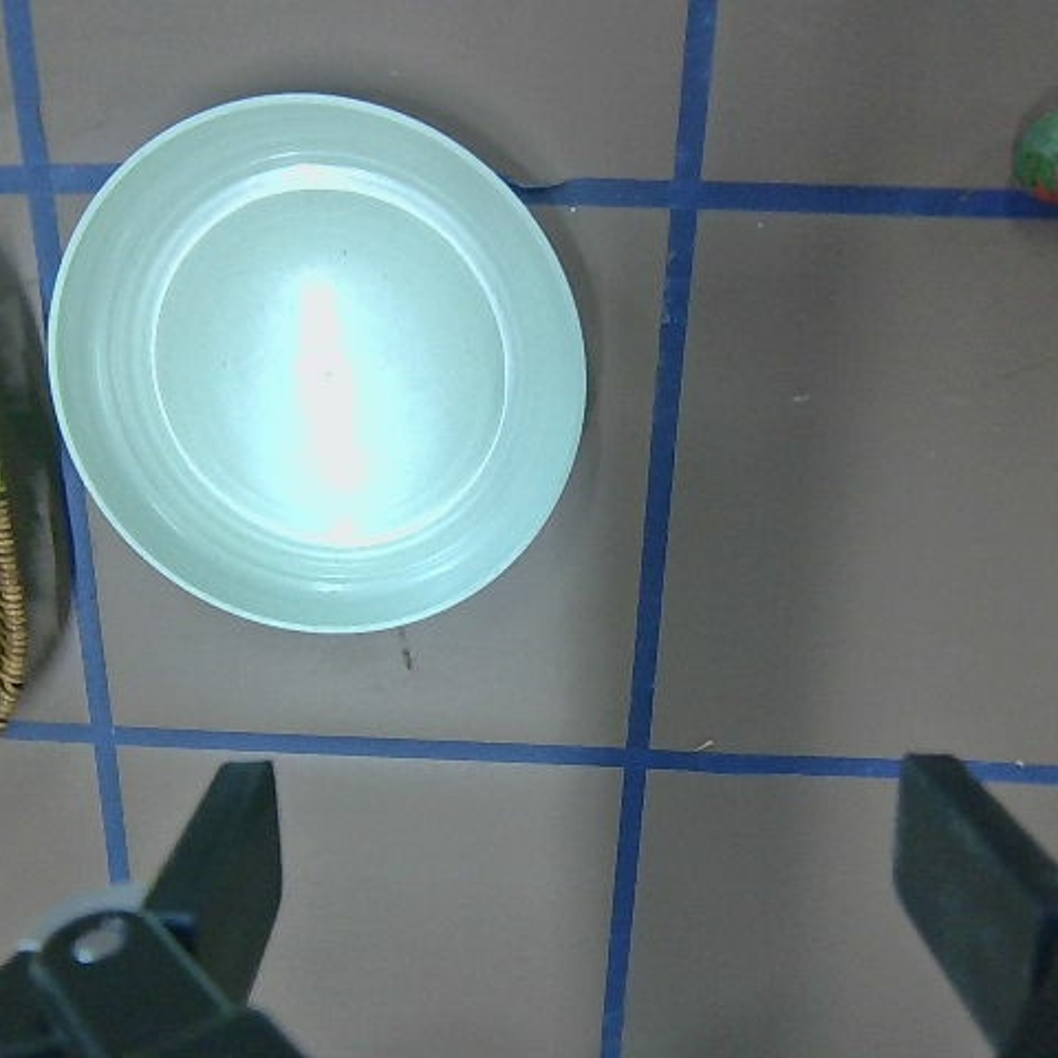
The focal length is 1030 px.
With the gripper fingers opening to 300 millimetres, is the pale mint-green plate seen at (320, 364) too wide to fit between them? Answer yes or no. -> no
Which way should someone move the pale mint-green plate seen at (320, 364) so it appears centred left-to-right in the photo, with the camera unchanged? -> right
